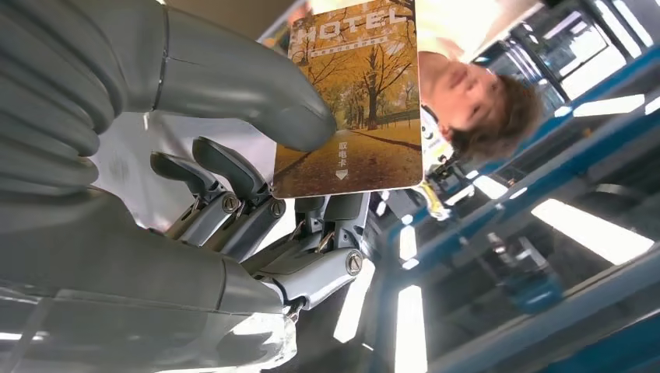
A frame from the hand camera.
the point at 564,169 vs the point at 624,336 closest - The point at 624,336.
the point at 580,166 z distance from camera - 3.82m.
depth reading for the point at 539,187 - 3.93m.
farther object (the point at 552,315 | the point at 130,195) - The point at 552,315.
